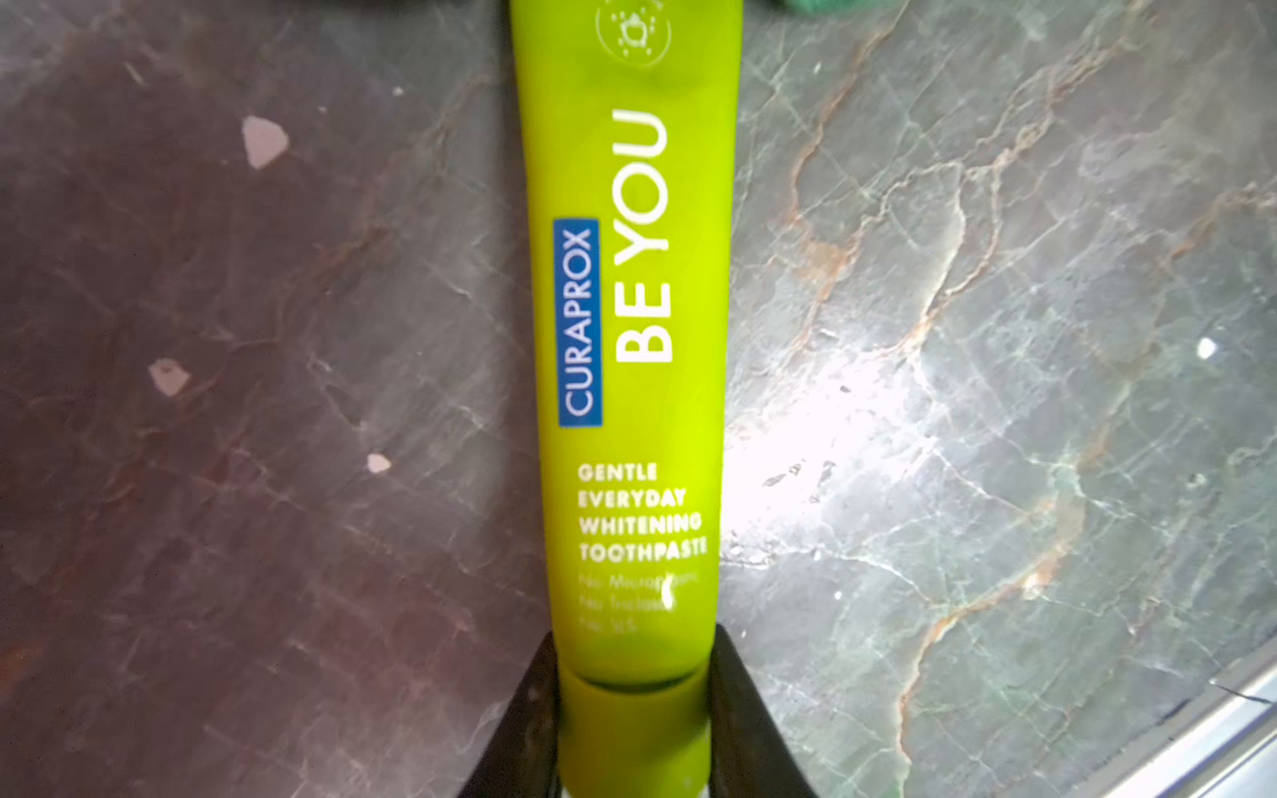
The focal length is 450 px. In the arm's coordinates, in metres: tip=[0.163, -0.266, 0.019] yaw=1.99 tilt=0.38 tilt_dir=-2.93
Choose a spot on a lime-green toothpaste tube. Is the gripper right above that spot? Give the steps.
Lime-green toothpaste tube: pixel (627, 68)
Spot straight below the gripper: (634, 649)
Gap right in the picture ≈ -0.001 m
Gap up in the picture ≈ 0.102 m
Picture right, in the arm's axes = (cos(yaw), sin(yaw)) = (cos(1.99), sin(1.99)) = (-0.407, 0.913)
Picture up, in the arm's axes = (-sin(yaw), cos(yaw)) = (-0.913, -0.407)
Move = gap right * picture right + gap up * picture up = -0.001 * (-0.407, 0.913) + 0.102 * (-0.913, -0.407) = (-0.093, -0.042) m
Target = tip + move = (0.163, -0.266) + (-0.093, -0.042) = (0.070, -0.308) m
Length of the move = sqrt((-0.093)^2 + (-0.042)^2) = 0.102 m
Lined up (within 0.02 m)? 0.102 >= 0.02, so no
